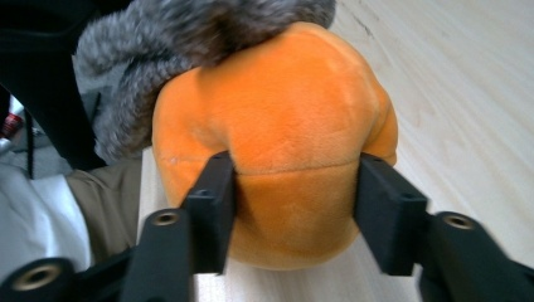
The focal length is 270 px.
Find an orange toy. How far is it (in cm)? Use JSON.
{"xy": [287, 106], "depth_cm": 8.4}
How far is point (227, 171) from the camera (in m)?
0.082
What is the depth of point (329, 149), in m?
0.083
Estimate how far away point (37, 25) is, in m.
0.271
